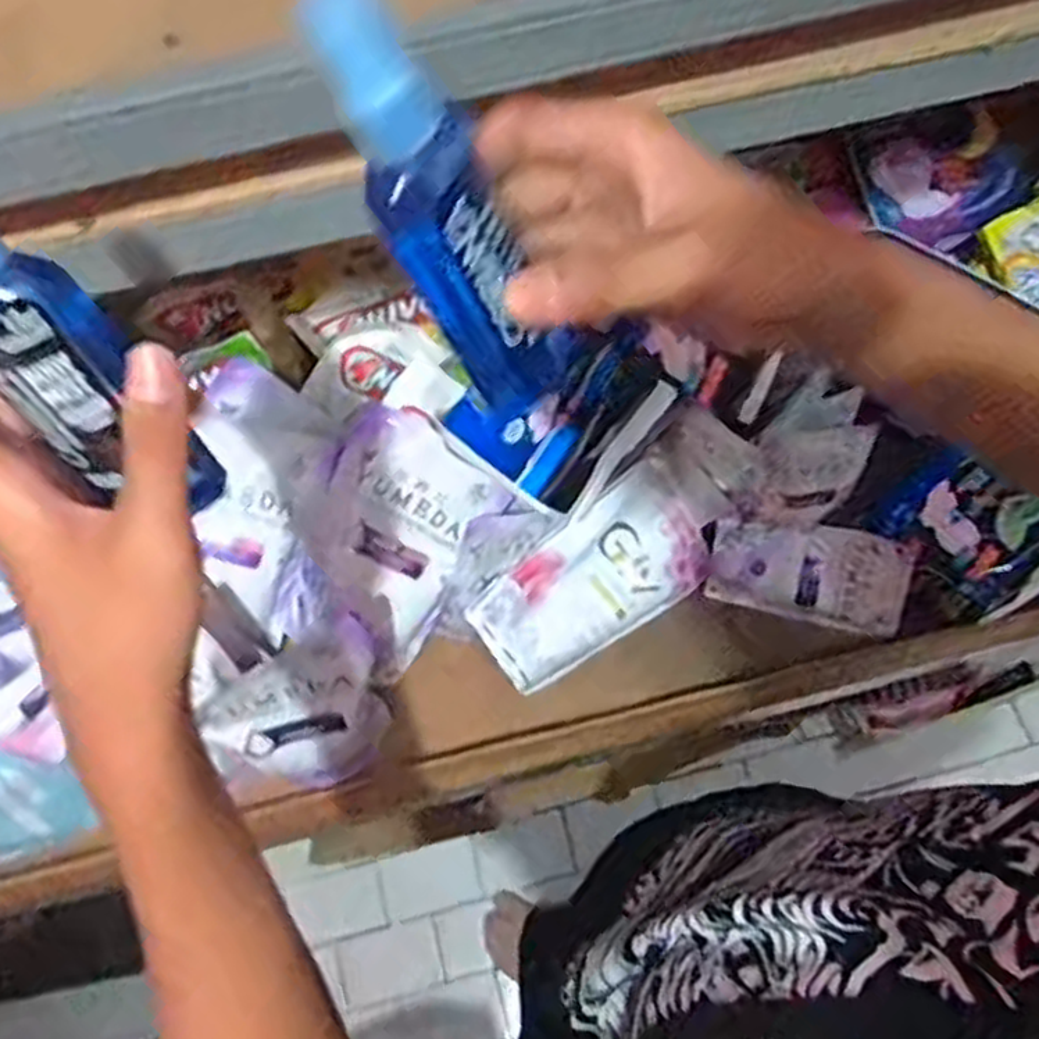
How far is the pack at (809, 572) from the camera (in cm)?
75.6
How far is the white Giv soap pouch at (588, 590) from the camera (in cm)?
73.4
